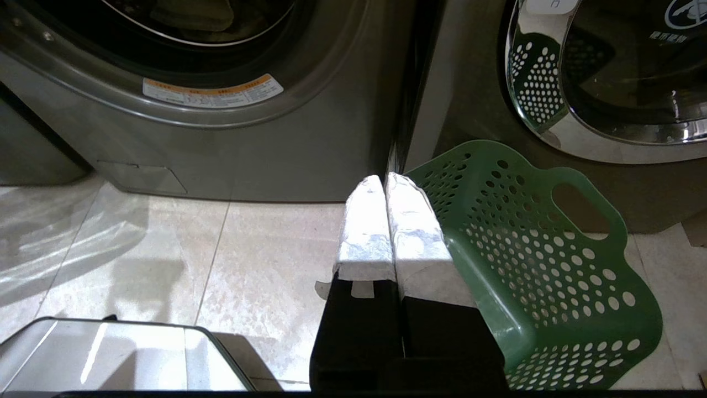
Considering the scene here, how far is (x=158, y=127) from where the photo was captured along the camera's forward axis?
658mm

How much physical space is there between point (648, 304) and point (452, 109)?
40.5cm

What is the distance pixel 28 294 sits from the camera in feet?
2.55

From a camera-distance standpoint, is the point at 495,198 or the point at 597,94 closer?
the point at 597,94

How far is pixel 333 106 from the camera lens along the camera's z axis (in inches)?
24.02

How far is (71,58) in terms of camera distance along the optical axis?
0.57 m

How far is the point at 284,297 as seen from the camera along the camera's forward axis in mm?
788

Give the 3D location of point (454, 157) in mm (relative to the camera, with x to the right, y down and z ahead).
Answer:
(183, -70, 628)

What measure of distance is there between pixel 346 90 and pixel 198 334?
430mm

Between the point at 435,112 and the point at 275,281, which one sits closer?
the point at 435,112

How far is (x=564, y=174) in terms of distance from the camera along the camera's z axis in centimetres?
54.3

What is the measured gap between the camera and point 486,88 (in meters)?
0.53

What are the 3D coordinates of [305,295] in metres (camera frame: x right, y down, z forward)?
(-0.099, 0.216, 0.790)

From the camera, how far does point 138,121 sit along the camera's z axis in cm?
64.5

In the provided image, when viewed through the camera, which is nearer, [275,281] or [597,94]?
[597,94]

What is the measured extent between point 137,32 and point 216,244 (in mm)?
460

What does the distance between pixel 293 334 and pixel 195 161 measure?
1.371 feet

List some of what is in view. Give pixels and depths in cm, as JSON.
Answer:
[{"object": "laundry basket", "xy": [546, 287], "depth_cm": 67.5}]
